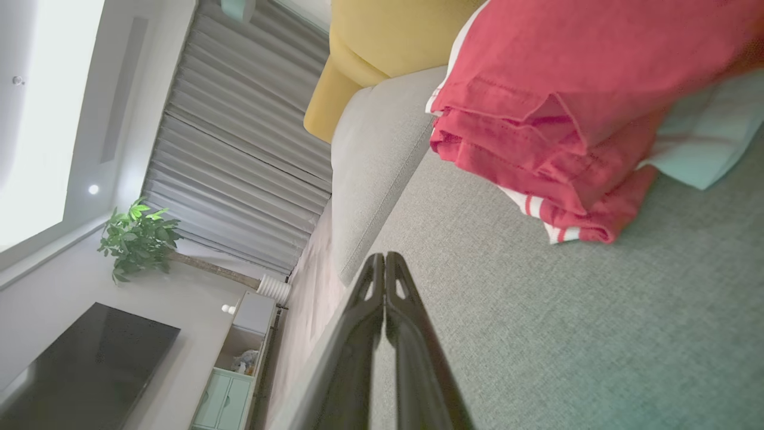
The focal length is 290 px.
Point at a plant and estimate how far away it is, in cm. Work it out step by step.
Position in the image: (139, 238)
Edges: (124, 282), (151, 208)
Size in the image = sqrt((151 - 124)^2 + (282 - 208)^2) = 79 px
Real size: about 78.4 cm
Distance from the camera = focal length * real size / size in the image = 290 * 78.4 / 79 = 287.8 cm
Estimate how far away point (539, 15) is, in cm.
12.9
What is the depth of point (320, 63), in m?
3.172
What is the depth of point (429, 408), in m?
0.054
